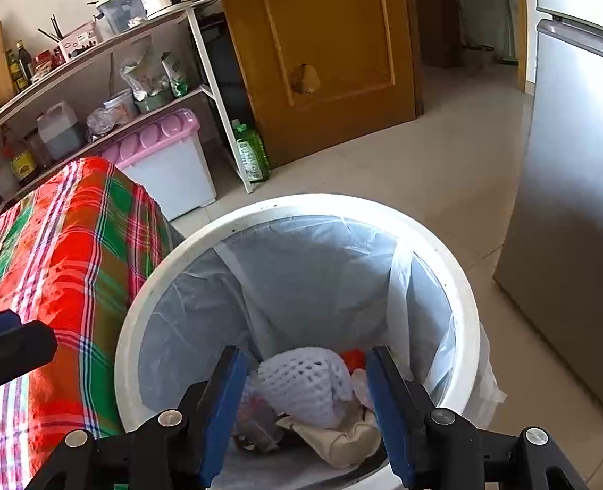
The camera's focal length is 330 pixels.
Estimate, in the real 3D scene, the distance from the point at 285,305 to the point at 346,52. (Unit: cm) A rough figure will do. 119 cm
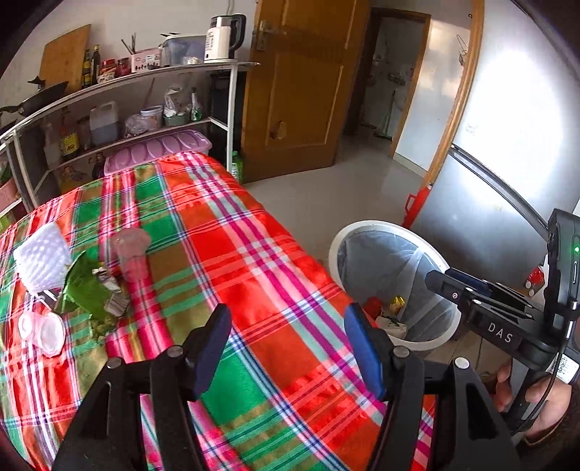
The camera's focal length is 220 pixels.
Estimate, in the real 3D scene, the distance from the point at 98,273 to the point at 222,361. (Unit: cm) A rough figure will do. 13 cm
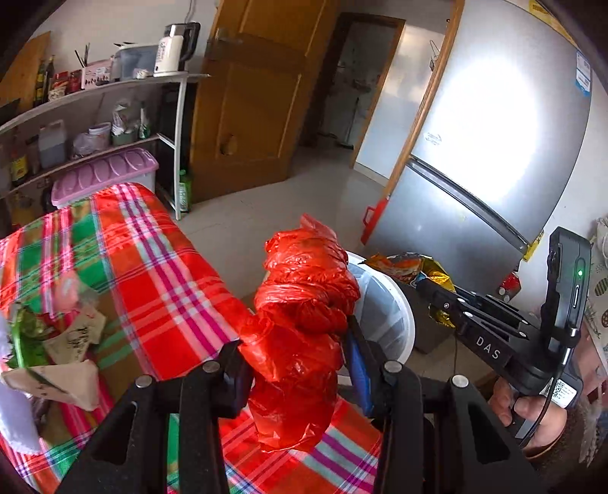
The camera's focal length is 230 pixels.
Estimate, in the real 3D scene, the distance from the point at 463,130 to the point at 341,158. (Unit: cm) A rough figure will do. 244 cm
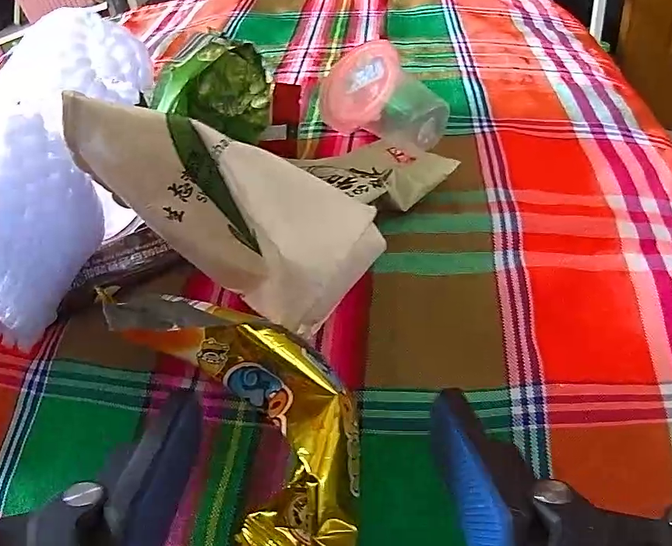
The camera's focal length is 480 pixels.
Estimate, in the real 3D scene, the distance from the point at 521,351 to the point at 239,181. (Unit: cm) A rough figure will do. 9 cm
